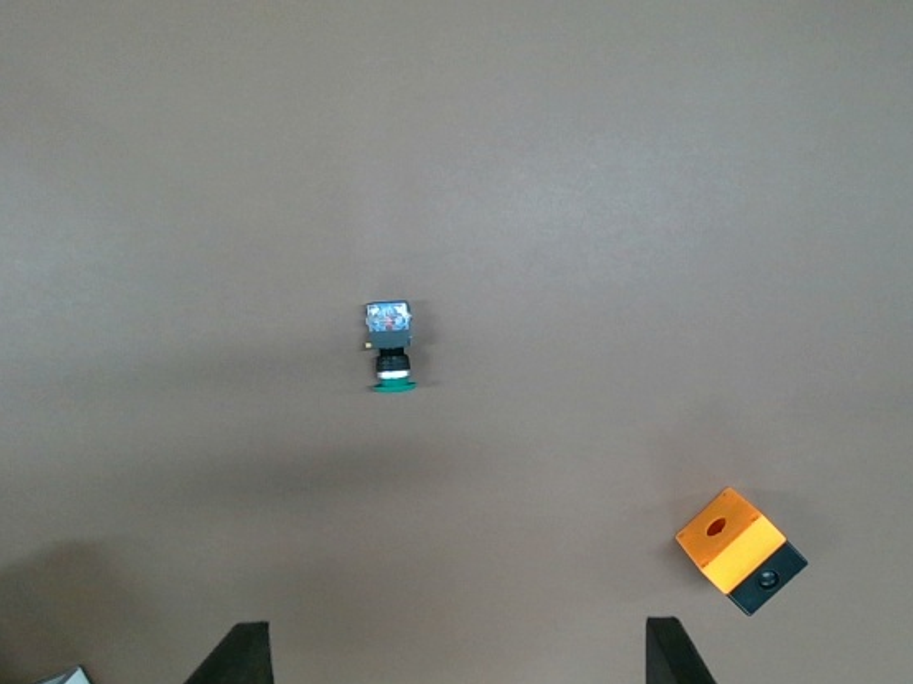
sideways alignment to the block seen at [737, 548] (millimetres; positive means right): +216
remaining end effector advance to the block seen at [737, 548] (millimetres): 368
